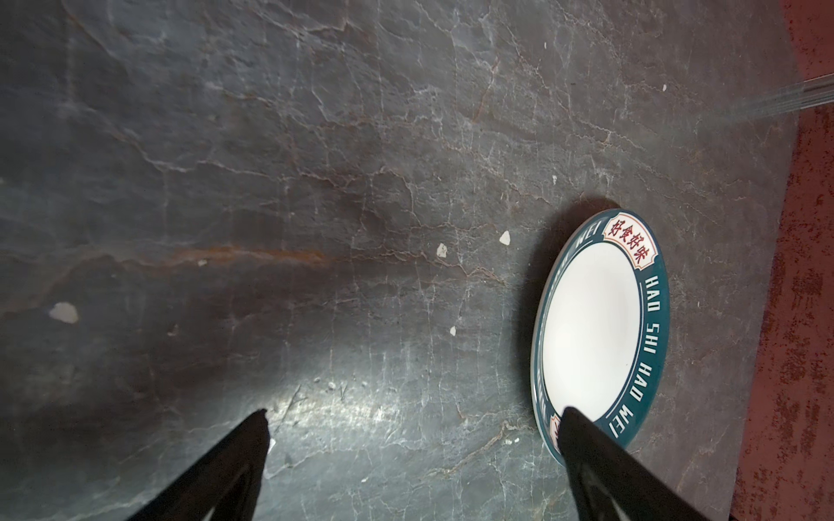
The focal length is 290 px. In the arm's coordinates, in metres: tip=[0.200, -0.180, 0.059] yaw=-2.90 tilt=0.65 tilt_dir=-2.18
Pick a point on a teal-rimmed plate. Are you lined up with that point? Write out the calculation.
Teal-rimmed plate: pixel (600, 335)
Spot straight below the gripper: (356, 368)
Gap right in the image ≈ 0.197 m
Gap up in the image ≈ -0.012 m, after correcting for the viewing angle (in raw pixels, the point is above the landing spot)
Image right, in the arm's axes = (cos(yaw), sin(yaw)) = (cos(-2.90), sin(-2.90)) = (-0.971, -0.239)
Image up, in the arm's axes = (-sin(yaw), cos(yaw)) = (0.239, -0.971)
Move = gap right · image right + gap up · image up = 0.197 · (-0.971, -0.239) + (-0.012) · (0.239, -0.971) = (-0.194, -0.035) m
New position = tip + move = (0.200, -0.180) + (-0.194, -0.035) = (0.006, -0.215) m
Length of the move = √((-0.194)² + (-0.035)²) = 0.197 m
Lined up (within 0.02 m)? 0.197 ≥ 0.02, so no
